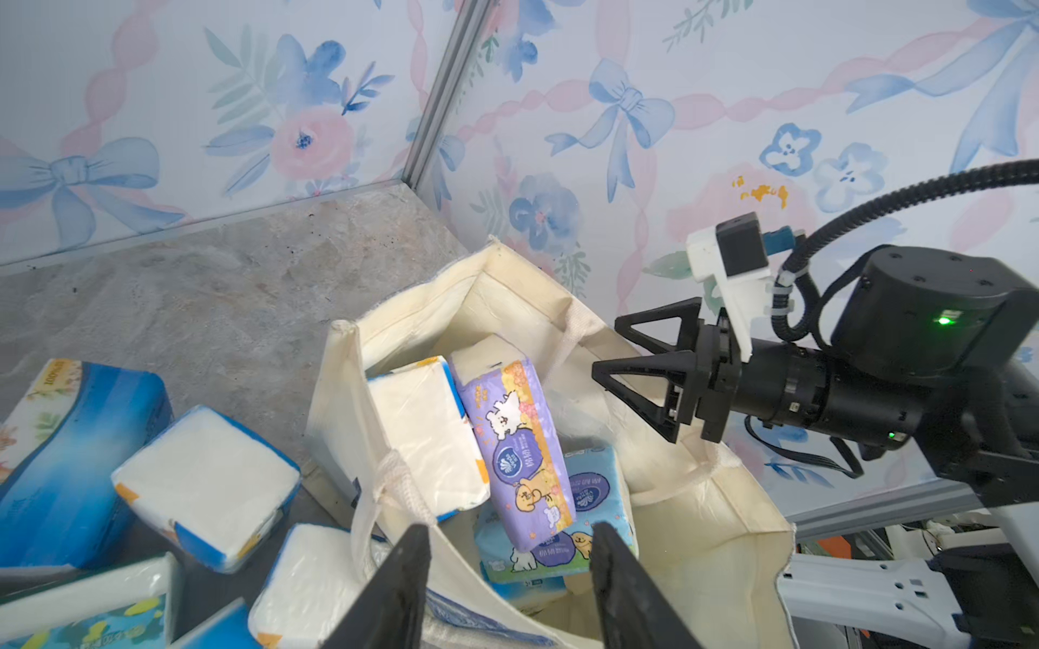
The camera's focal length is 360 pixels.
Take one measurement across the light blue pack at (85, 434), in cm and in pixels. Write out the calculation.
True size ≈ 13.8 cm
Edges: (85, 362), (85, 568)
Apparent size = 568 - 362 = 206 px
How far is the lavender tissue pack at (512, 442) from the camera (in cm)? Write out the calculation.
True size ≈ 5.2 cm
Edges: (481, 452), (555, 430)
Apparent size = √((555 - 481)² + (452 - 430)²) = 77 px
Depth = focal length × true size / apparent size = 360 × 5.2 / 77 = 24.3 cm
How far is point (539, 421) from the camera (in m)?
0.248
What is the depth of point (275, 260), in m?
0.504
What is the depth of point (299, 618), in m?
0.239
